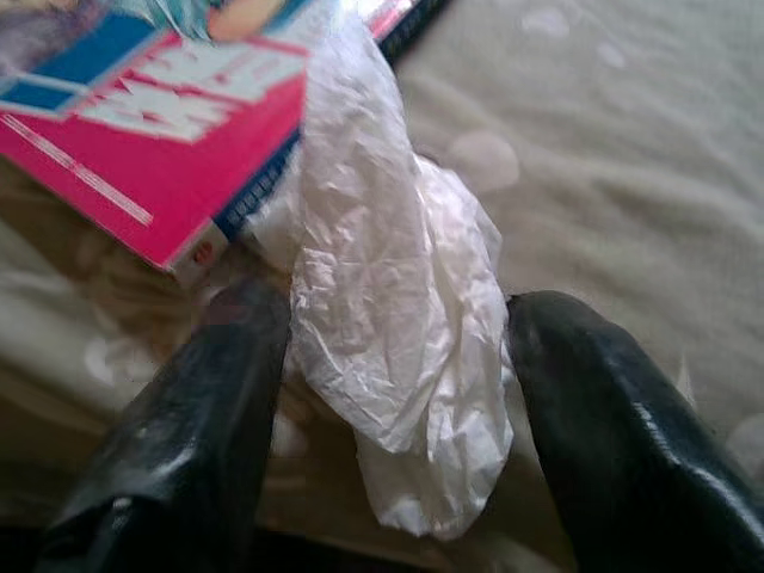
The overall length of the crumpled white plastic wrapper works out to 10.0 cm.
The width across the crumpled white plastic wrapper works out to 4.7 cm.
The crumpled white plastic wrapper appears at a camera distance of 9.5 cm.
